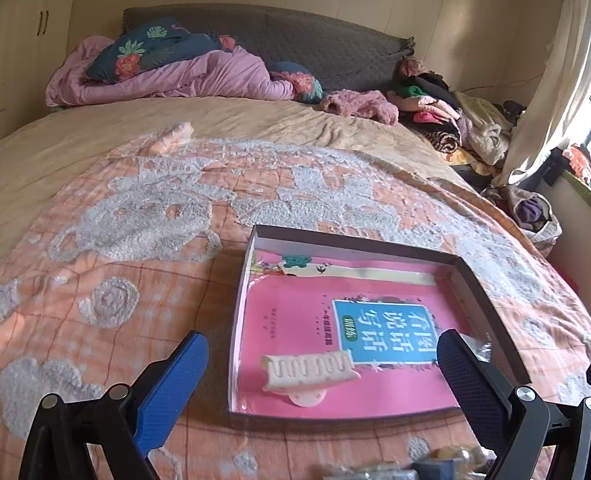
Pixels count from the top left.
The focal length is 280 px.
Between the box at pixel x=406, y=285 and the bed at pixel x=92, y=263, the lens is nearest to the bed.
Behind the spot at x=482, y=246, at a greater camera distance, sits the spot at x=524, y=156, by 0.741 m.
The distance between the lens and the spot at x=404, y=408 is 0.208 m.
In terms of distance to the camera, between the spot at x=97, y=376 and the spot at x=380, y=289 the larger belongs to the spot at x=380, y=289.
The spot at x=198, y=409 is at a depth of 0.184 m.
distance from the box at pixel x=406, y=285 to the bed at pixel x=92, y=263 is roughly 0.395 m
